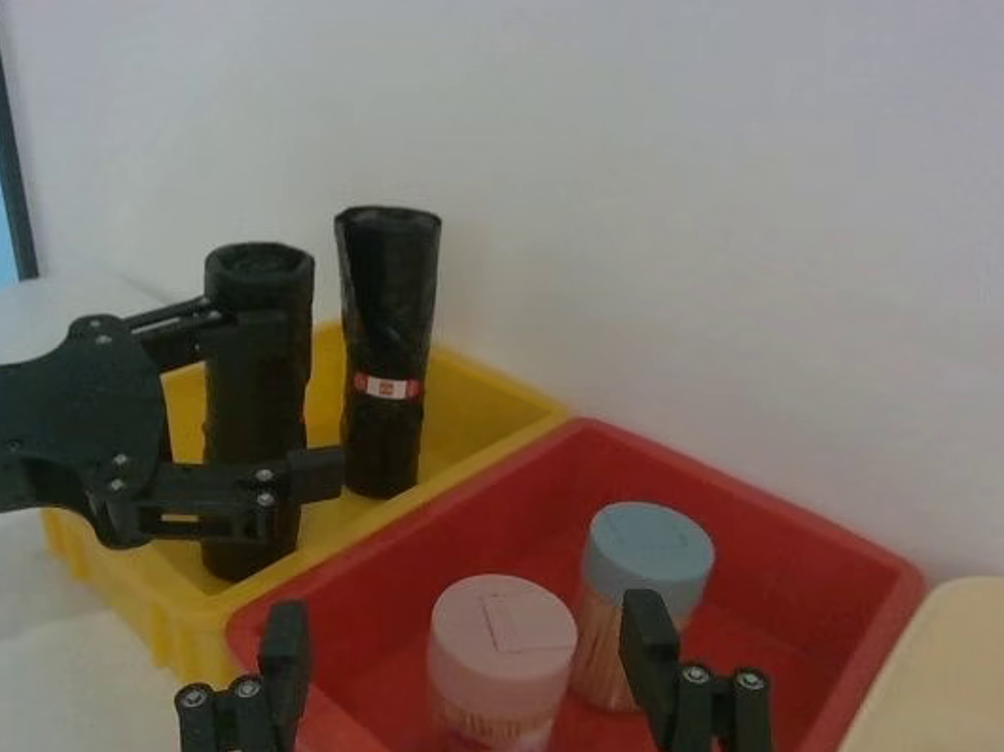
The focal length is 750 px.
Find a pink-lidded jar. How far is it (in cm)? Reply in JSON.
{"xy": [502, 633], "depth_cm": 24.5}
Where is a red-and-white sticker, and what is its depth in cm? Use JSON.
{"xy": [394, 389], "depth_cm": 39.6}
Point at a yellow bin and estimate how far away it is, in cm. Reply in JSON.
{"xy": [482, 415], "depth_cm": 43.5}
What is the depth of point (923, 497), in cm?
32.2
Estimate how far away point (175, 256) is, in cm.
63.1
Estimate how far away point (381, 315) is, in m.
0.371
